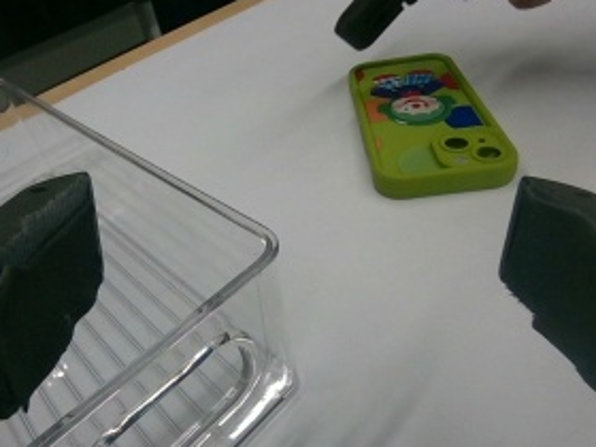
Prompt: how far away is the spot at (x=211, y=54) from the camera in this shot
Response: The spot at (x=211, y=54) appears at a camera distance of 18.0 inches.

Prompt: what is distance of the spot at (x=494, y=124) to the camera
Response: Looking through the camera, the spot at (x=494, y=124) is about 10.8 inches away.

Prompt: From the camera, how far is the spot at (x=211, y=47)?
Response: In this image, the depth of the spot at (x=211, y=47) is roughly 18.5 inches.

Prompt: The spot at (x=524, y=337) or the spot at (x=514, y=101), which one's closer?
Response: Comparing the spot at (x=514, y=101) and the spot at (x=524, y=337), the smaller distance from the camera belongs to the spot at (x=524, y=337).

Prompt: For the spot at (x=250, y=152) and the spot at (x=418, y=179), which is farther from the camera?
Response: Of the spot at (x=250, y=152) and the spot at (x=418, y=179), the one farther from the camera is the spot at (x=250, y=152).

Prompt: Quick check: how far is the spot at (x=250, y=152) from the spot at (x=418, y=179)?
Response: The actual distance between the spot at (x=250, y=152) and the spot at (x=418, y=179) is close to 4.6 inches.

